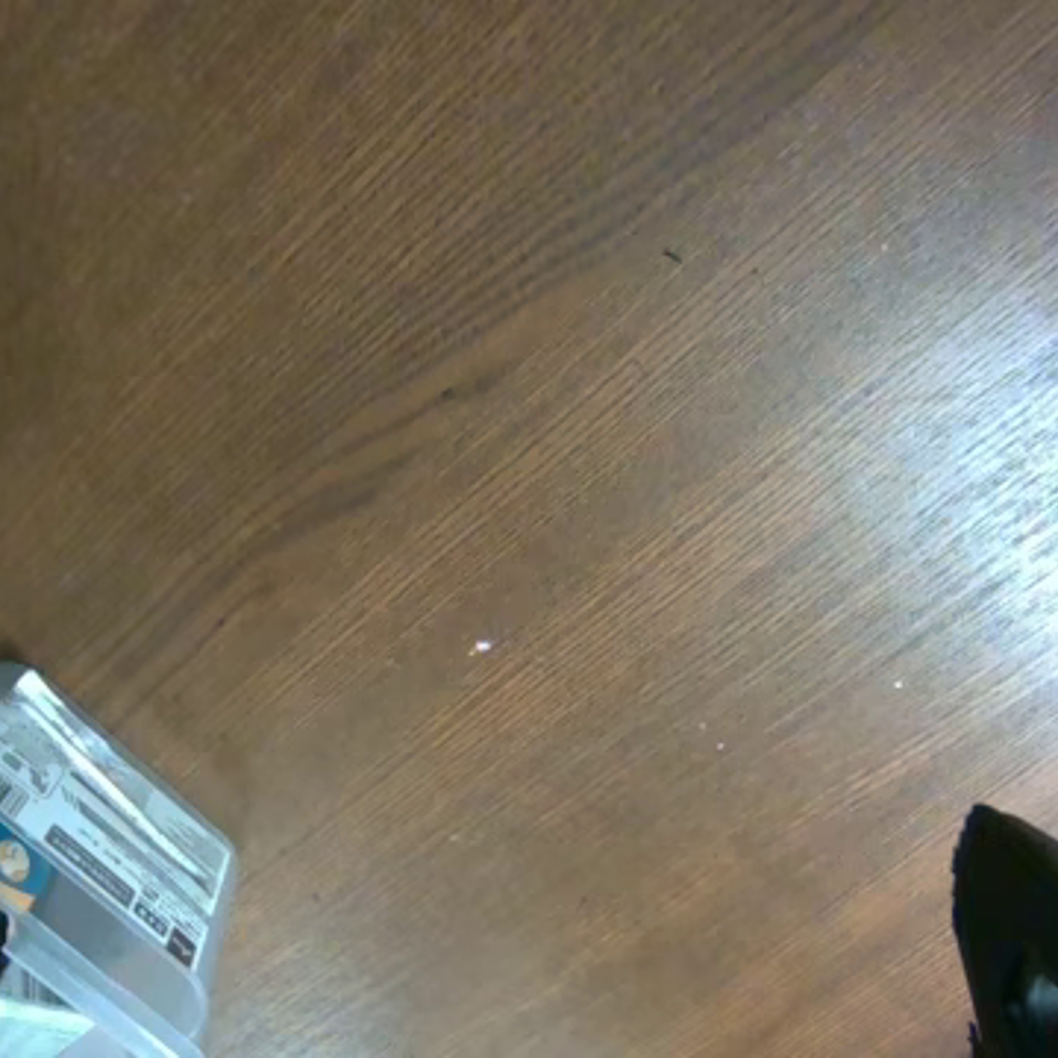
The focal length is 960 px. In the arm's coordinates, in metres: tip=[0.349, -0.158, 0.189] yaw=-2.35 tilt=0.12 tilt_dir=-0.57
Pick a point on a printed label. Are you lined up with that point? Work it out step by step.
Printed label: at (39, 765)
Where the gripper would land: (448, 441)
Offset right in the picture: about -0.118 m
Offset up in the picture: about -0.088 m
Picture right, in the arm's axes = (cos(yaw), sin(yaw)) = (cos(-2.35), sin(-2.35)) = (-0.703, -0.711)
Picture up, in the arm's axes = (-sin(yaw), cos(yaw)) = (0.711, -0.703)
Move = offset right * picture right + offset up * picture up = -0.118 * (-0.703, -0.711) + (-0.088) * (0.711, -0.703) = (0.020, 0.146) m
New position = tip + move = (0.349, -0.158) + (0.020, 0.146) = (0.369, -0.012) m
Distance to move = sqrt(0.020^2 + 0.146^2) = 0.147 m
Lined up (within 0.02 m)? 0.147 >= 0.02, so no
